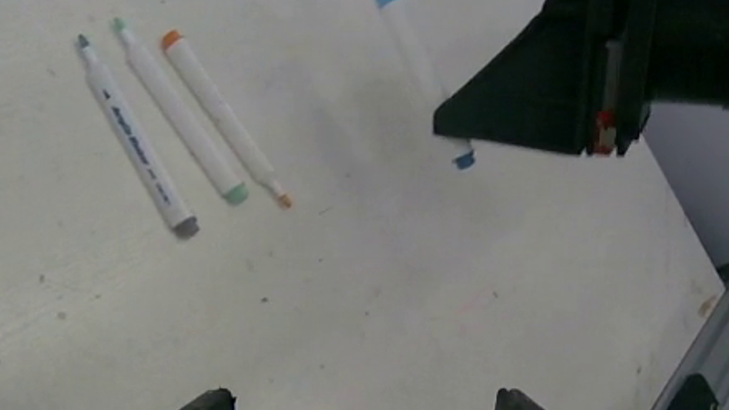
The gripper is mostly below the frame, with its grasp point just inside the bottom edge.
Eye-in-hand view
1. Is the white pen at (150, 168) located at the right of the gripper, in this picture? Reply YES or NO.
NO
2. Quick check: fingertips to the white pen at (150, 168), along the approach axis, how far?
around 0.178m
